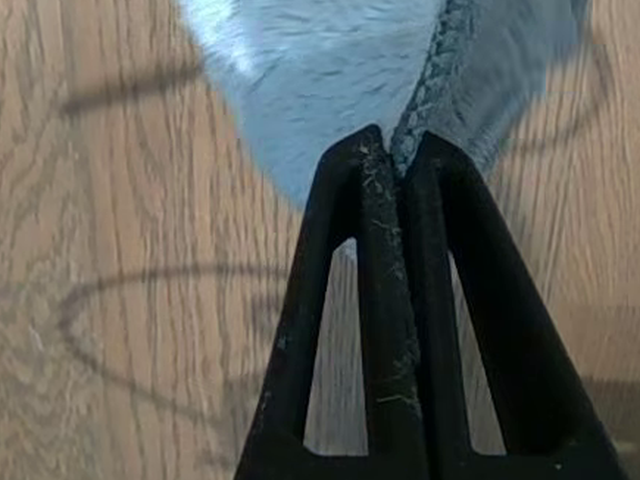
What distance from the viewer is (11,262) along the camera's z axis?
522 mm

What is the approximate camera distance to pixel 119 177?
1.640 feet

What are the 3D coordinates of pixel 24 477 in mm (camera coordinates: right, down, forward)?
(-180, 145, 586)

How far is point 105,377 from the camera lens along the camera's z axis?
554 mm

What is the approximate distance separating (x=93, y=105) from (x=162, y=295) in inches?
4.43

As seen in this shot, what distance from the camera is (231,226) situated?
510mm

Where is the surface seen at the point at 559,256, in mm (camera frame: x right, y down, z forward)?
(127, 9, 514)

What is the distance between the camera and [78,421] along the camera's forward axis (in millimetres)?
568

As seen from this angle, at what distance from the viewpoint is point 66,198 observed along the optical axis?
0.505 m

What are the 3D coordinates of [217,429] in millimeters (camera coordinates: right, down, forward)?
(-61, 111, 567)

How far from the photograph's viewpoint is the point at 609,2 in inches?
17.90

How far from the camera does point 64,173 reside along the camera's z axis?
49.9 centimetres

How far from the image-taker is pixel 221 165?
1.628ft
